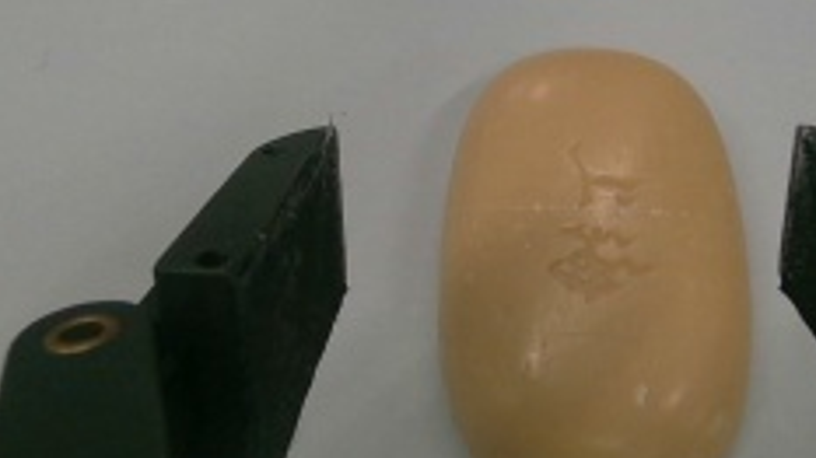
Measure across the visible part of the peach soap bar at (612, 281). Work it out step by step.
True span ≈ 5.5 cm
Edges: (443, 281), (747, 281)
Apparent span = 747 − 443 = 304 px
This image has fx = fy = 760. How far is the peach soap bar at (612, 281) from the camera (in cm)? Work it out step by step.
Depth = focal length × true span / apparent span = 760 × 5.5 / 304 = 13.8 cm
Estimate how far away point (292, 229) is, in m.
0.080
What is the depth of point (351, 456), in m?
0.142
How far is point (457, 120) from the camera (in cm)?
17.7
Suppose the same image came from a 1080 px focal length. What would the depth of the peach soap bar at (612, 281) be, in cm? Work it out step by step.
Depth = focal length × true span / apparent span = 1080 × 5.5 / 304 = 19.5 cm
